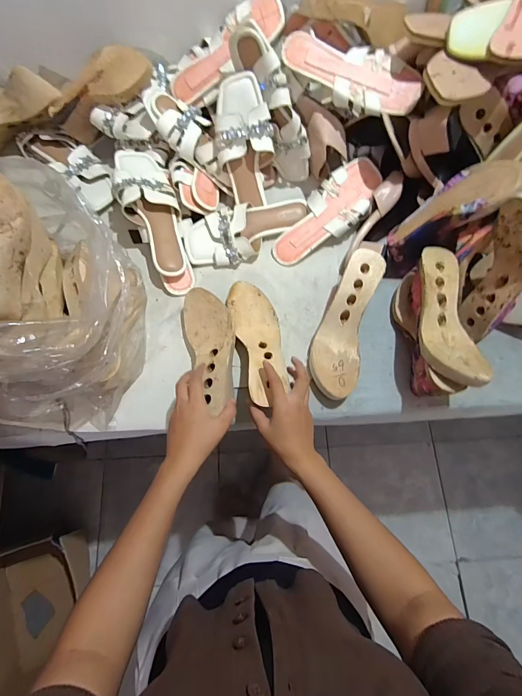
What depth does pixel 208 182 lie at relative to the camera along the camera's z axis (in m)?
0.653

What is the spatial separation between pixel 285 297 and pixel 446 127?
0.352 meters

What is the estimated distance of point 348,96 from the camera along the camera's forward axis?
0.576 metres

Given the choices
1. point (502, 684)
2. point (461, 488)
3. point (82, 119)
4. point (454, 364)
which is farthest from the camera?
point (461, 488)

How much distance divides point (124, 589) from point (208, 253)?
51.8cm

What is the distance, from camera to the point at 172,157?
2.180ft

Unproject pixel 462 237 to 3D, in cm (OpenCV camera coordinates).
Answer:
(33.2, -18.2, 57.2)

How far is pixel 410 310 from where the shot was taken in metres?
0.616

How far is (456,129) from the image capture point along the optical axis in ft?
1.762

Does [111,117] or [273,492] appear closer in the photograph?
[111,117]

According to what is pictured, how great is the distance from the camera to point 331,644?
0.247 m

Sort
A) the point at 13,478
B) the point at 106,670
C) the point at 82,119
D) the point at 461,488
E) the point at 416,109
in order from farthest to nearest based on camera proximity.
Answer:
the point at 461,488 → the point at 13,478 → the point at 82,119 → the point at 416,109 → the point at 106,670

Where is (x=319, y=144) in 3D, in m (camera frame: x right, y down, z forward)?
(0.106, -0.369, 0.632)

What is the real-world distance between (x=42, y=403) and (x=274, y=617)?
442mm

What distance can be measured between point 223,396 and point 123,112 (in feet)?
1.854

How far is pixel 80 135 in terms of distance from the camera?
688mm

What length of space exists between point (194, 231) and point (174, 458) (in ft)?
1.371

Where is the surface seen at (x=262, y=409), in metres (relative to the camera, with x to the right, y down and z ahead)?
(0.002, 0.088, 0.495)

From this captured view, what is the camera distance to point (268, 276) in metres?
0.642

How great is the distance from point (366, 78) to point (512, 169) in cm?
27.1

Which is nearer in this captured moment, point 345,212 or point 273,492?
point 345,212

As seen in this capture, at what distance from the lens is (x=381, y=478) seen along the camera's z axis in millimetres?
1189

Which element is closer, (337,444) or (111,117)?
(111,117)
